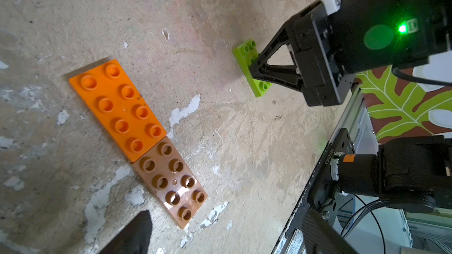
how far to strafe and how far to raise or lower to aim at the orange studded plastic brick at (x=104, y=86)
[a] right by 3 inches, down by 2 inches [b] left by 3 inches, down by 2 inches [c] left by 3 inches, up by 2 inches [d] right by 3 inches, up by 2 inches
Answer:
[c]
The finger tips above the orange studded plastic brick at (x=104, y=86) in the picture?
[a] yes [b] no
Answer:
[b]
